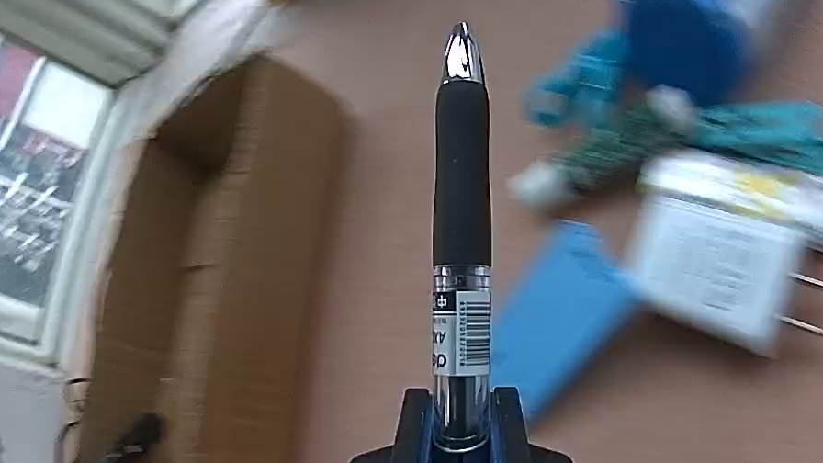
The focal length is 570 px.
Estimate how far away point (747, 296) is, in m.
0.140
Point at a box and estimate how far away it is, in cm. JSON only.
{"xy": [208, 289], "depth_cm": 22.3}
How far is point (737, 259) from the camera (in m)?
0.144
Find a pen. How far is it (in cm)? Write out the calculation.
Pixel: (464, 195)
Opposite edges: (433, 355), (490, 355)
Size in the image = 490 - 433 = 57 px
True size ≈ 1.0 cm
Distance = focal length * true size / size in the image = 570 * 1.0 / 57 = 10.0 cm
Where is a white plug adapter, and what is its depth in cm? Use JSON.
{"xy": [714, 269], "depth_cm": 14.8}
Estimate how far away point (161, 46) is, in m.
0.638
